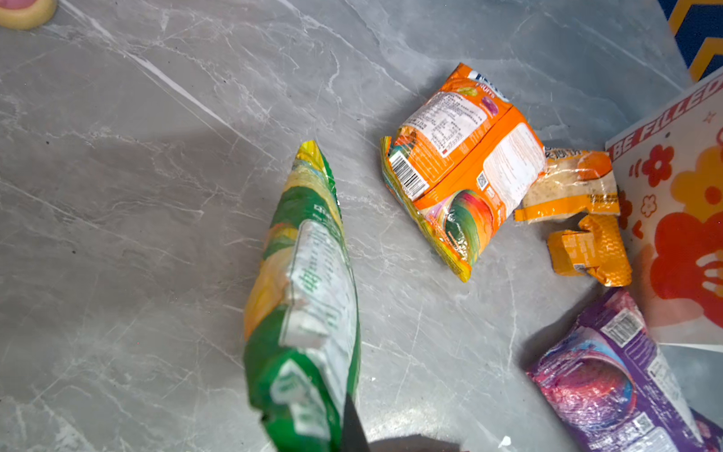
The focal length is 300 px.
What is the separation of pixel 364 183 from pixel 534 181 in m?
0.158

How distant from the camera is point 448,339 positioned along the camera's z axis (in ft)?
0.872

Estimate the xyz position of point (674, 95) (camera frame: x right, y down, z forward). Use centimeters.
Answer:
(41.5, -16.3, 47.2)

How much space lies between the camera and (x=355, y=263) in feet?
0.819

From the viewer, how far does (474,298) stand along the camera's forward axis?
0.933 ft

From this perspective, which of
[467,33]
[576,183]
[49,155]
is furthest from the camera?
[467,33]

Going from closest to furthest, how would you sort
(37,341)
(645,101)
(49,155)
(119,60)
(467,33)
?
(37,341)
(49,155)
(119,60)
(467,33)
(645,101)

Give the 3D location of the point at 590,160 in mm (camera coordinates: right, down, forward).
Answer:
(211, -56, 315)

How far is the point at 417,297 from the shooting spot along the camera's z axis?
0.866ft

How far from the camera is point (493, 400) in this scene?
10.57 inches

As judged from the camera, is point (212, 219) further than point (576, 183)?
No

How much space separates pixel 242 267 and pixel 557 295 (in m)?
0.299

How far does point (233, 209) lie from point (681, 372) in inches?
18.79

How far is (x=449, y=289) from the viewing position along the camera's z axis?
0.277 metres

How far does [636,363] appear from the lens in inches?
11.11

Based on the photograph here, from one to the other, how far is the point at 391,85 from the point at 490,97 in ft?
0.289

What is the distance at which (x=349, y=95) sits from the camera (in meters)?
0.284

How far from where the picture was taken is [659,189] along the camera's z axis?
0.305m

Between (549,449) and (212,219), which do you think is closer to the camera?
(212,219)

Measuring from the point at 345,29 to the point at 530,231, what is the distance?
259 millimetres

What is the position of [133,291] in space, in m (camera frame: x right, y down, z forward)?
(-0.155, 0.041, 0.186)

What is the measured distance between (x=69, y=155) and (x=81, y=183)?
2.0 centimetres

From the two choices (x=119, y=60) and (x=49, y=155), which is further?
(x=119, y=60)
